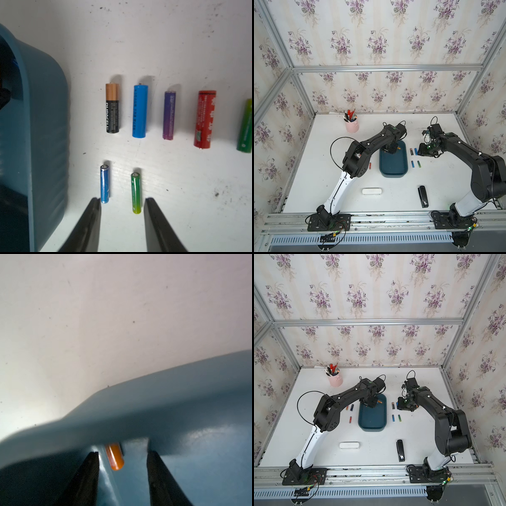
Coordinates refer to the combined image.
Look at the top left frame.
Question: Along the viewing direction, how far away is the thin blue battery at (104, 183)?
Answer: Approximately 167 mm.

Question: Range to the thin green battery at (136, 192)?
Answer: That's 158 mm.

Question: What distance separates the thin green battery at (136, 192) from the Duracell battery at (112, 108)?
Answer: The distance is about 90 mm.

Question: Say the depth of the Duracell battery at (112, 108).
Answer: Somewhere near 143 mm.

